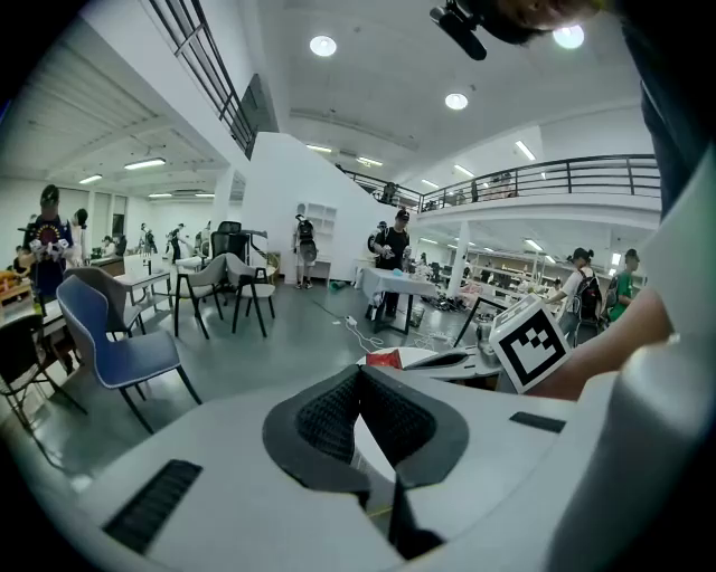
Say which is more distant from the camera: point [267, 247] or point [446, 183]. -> I think point [446, 183].
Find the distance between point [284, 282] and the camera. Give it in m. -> Approximately 3.75 m.
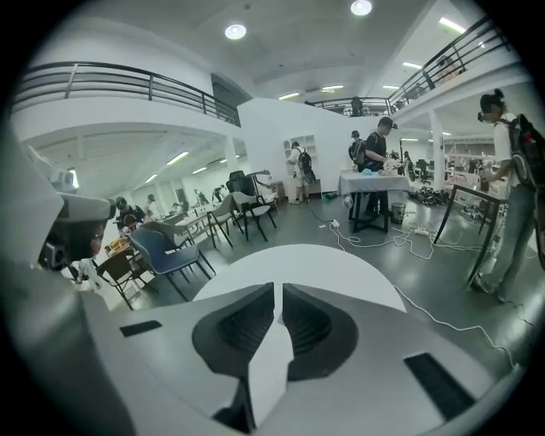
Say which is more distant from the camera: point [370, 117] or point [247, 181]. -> I think point [370, 117].
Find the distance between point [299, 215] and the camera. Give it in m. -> Approximately 2.76 m.
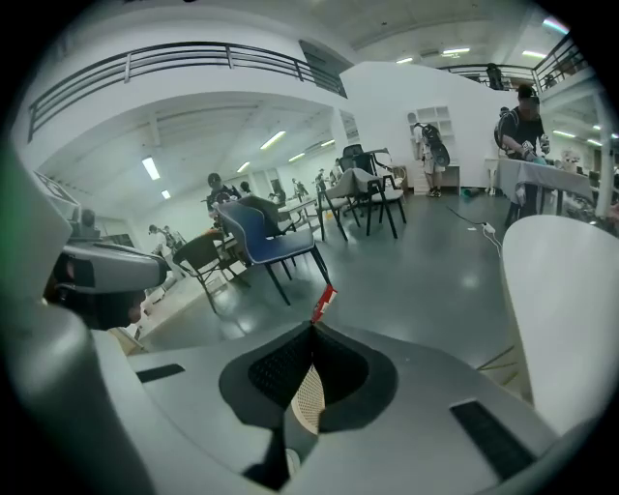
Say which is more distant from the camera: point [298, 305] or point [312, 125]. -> I think point [312, 125].
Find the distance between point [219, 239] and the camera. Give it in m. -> Approximately 1.24 m.
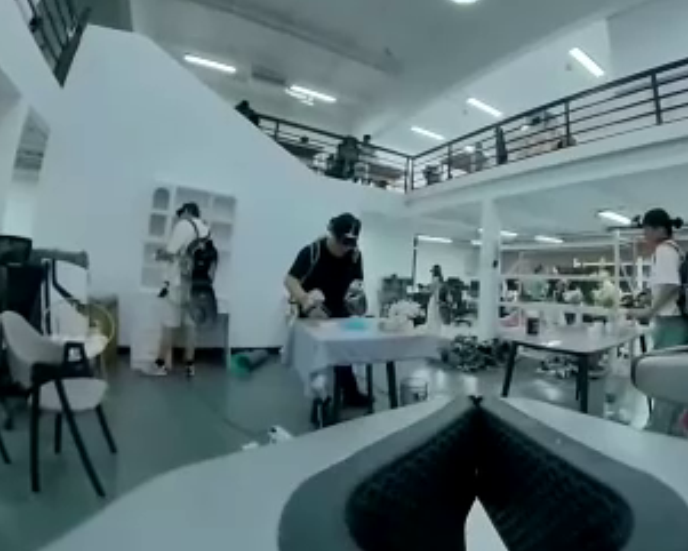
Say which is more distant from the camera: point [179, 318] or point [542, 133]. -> I think point [542, 133].
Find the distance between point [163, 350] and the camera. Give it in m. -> Approximately 3.64 m.
